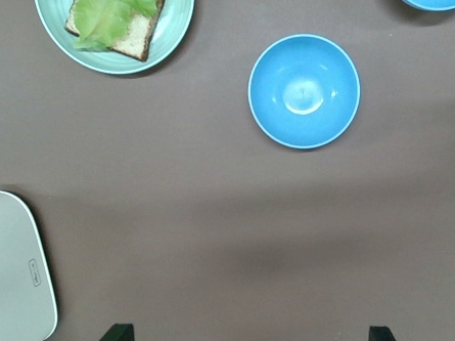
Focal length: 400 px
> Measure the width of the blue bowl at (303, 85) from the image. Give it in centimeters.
My estimate is 13.3 cm.
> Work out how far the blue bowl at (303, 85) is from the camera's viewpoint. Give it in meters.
I'd estimate 0.507 m.
